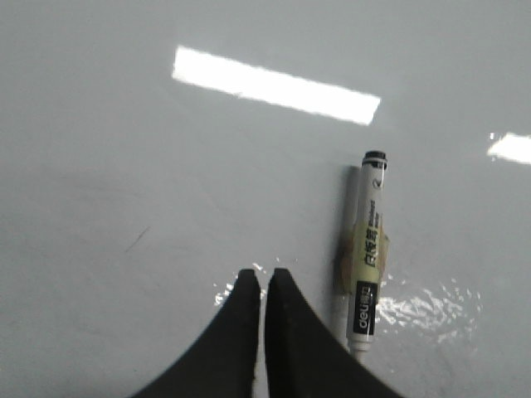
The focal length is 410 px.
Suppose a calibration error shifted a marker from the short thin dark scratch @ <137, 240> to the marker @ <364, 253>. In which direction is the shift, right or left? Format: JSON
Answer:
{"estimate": "right"}
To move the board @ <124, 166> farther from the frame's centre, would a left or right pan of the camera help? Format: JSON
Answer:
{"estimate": "right"}
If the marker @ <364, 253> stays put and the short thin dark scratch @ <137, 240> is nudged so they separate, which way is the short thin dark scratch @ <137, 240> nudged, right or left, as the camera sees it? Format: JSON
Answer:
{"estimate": "left"}
